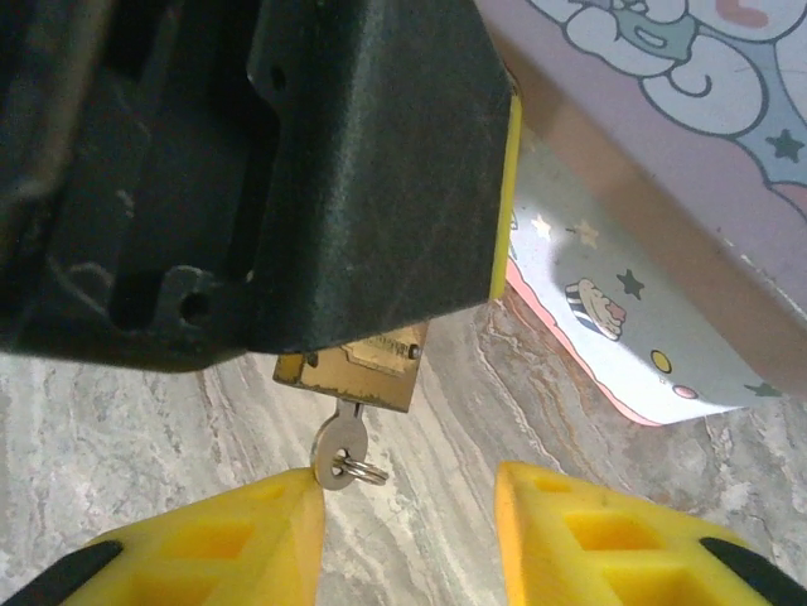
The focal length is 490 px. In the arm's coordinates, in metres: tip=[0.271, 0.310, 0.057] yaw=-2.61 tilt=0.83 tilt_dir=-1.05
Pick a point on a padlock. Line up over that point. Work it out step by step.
Padlock: pixel (358, 365)
Where the gripper would land: (409, 495)
Error right in the picture ≈ -0.009 m
Error up in the picture ≈ 0.022 m
Picture right, in the arm's axes = (cos(yaw), sin(yaw)) = (cos(-2.61), sin(-2.61)) = (-0.862, -0.507)
Picture up, in the arm's axes = (-sin(yaw), cos(yaw)) = (0.507, -0.862)
Move = error right × picture right + error up × picture up = -0.009 × (-0.862, -0.507) + 0.022 × (0.507, -0.862) = (0.019, -0.014) m
Goal = tip + move = (0.271, 0.310) + (0.019, -0.014) = (0.290, 0.296) m
Distance to move = √(0.019² + (-0.014)²) = 0.024 m
Lined up before the move (within 0.02 m)? 0.024 ≥ 0.02, so no
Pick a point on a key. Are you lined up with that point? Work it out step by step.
Key: pixel (338, 452)
Where the gripper would land: (409, 495)
Error right in the picture ≈ -0.014 m
Error up in the picture ≈ 0.007 m
Picture right, in the arm's axes = (cos(yaw), sin(yaw)) = (cos(-2.61), sin(-2.61)) = (-0.862, -0.507)
Picture up, in the arm's axes = (-sin(yaw), cos(yaw)) = (0.507, -0.862)
Move = error right × picture right + error up × picture up = -0.014 × (-0.862, -0.507) + 0.007 × (0.507, -0.862) = (0.016, 0.001) m
Goal = tip + move = (0.271, 0.310) + (0.016, 0.001) = (0.287, 0.311) m
Distance to move = √(0.016² + 0.001²) = 0.016 m
Lined up (within 0.02 m)? 0.016 < 0.02, so yes
